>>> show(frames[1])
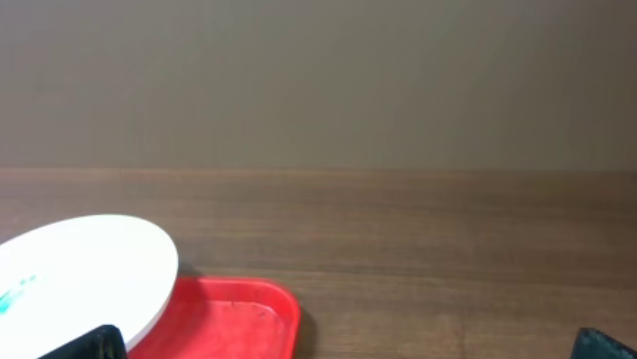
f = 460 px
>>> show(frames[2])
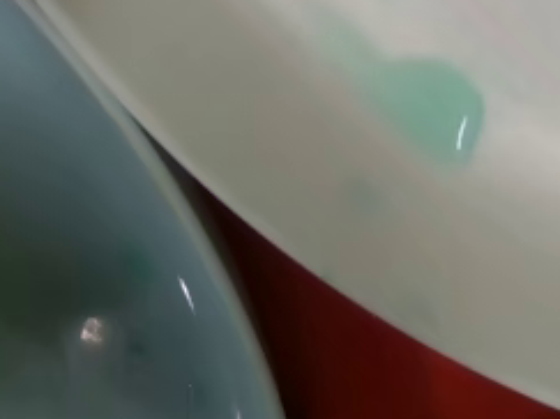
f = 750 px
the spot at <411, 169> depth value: 3.0 inches
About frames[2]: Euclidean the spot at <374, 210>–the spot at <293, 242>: 0.4 inches
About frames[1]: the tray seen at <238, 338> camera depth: 13.9 inches
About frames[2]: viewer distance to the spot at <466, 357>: 2.7 inches
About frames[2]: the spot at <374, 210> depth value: 2.9 inches
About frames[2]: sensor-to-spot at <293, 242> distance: 2.6 inches
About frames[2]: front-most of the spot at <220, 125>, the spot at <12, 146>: The spot at <220, 125>
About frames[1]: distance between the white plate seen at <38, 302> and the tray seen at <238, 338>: 6.8 inches
